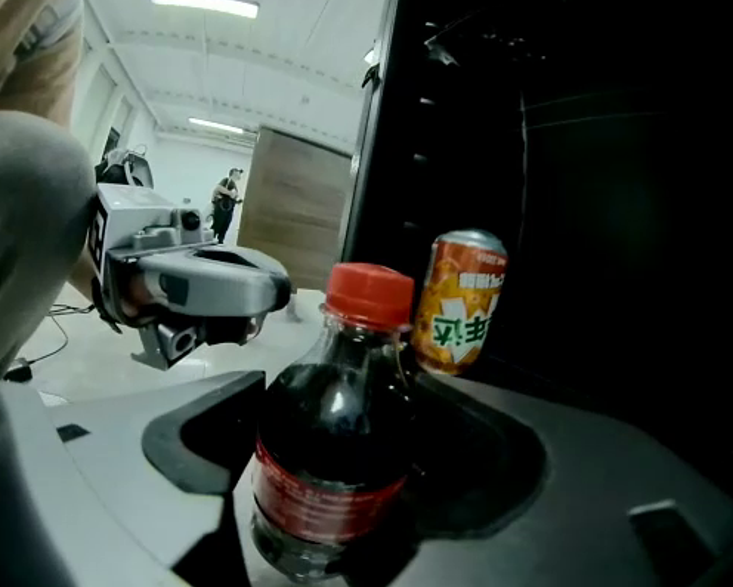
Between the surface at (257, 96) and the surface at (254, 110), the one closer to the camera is the surface at (257, 96).
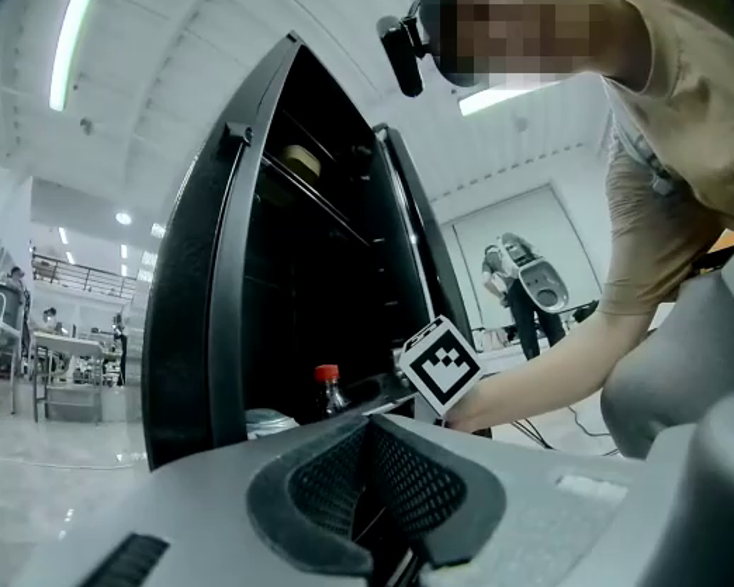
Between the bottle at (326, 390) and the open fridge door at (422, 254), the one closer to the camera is the bottle.
